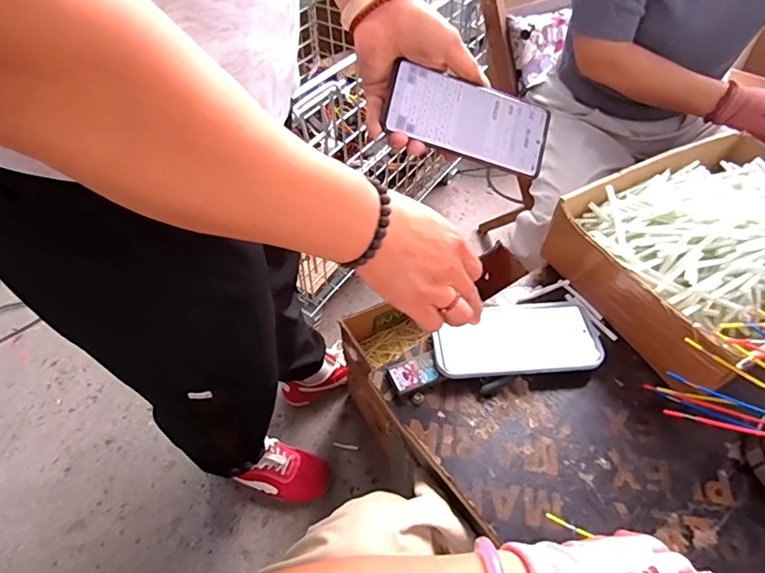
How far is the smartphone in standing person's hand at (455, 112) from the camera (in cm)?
46.9
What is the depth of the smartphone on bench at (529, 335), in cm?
50.8
